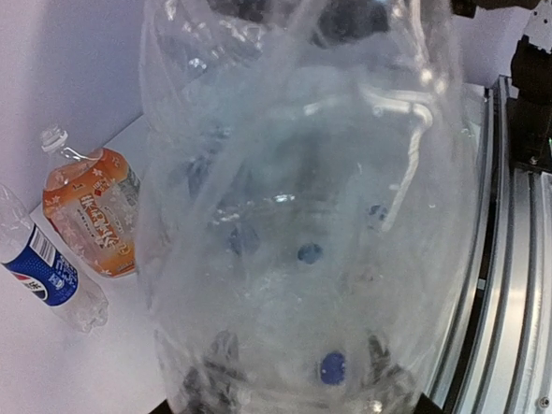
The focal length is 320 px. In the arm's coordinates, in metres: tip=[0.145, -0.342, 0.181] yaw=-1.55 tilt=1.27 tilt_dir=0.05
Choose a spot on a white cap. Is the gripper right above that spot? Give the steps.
White cap: pixel (52, 137)
Where the gripper would land: (319, 413)
Error right in the picture ≈ -0.241 m
Error up in the picture ≈ 0.178 m
Picture right, in the arm's axes = (cos(yaw), sin(yaw)) = (cos(-1.55), sin(-1.55)) = (0.021, -1.000)
Picture up, in the arm's axes = (-sin(yaw), cos(yaw)) = (1.000, 0.021)
Move = error right × picture right + error up × picture up = -0.241 × (0.021, -1.000) + 0.178 × (1.000, 0.021) = (0.173, 0.245) m
Target = tip + move = (0.145, -0.342) + (0.173, 0.245) = (0.318, -0.097) m
Distance to move = √(0.173² + 0.245²) = 0.300 m
Lined up (within 0.02 m)? 0.300 ≥ 0.02, so no
